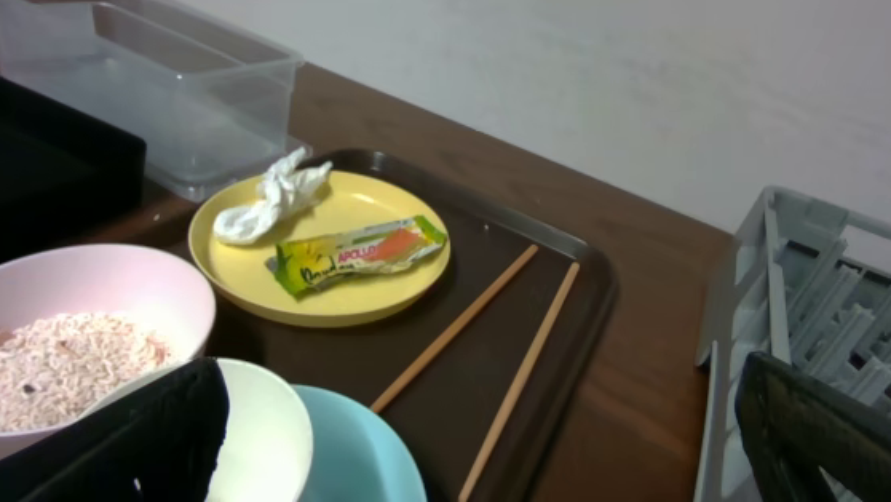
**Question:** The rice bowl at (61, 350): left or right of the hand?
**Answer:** left

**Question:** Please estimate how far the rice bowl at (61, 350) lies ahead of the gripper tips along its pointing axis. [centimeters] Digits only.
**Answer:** 13.1

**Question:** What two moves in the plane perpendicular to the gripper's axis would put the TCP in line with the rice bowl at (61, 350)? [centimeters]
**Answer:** left 20.5 and down 9.8

